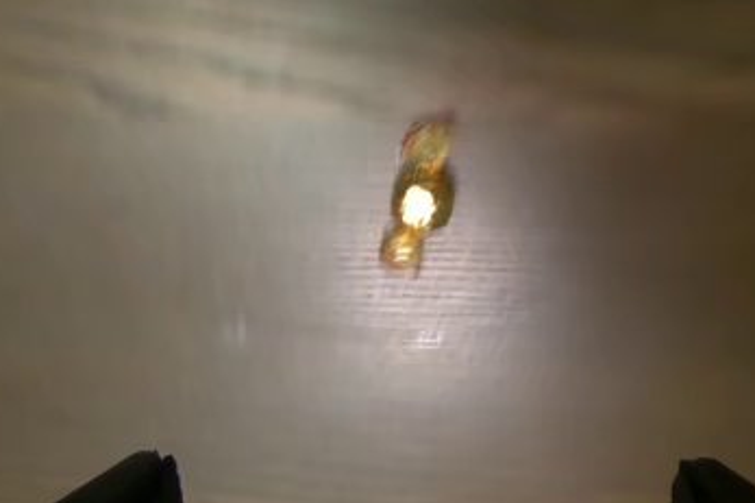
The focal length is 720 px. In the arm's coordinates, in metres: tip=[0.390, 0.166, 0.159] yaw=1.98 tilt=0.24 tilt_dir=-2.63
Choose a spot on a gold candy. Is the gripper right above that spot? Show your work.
Gold candy: pixel (418, 218)
Going straight down, the gripper lands at: (452, 206)
Offset right in the picture ≈ -0.011 m
Offset up in the picture ≈ -0.004 m
Picture right, in the arm's axes = (cos(yaw), sin(yaw)) = (cos(1.98), sin(1.98)) = (-0.398, 0.917)
Picture up, in the arm's axes = (-sin(yaw), cos(yaw)) = (-0.917, -0.398)
Move = offset right · picture right + offset up · picture up = -0.011 · (-0.398, 0.917) + (-0.004) · (-0.917, -0.398) = (0.008, -0.008) m
New position = tip + move = (0.390, 0.166) + (0.008, -0.008) = (0.398, 0.158) m
Distance to move = √(0.008² + (-0.008)²) = 0.011 m
Lined up (within 0.02 m)? 0.011 < 0.02, so yes
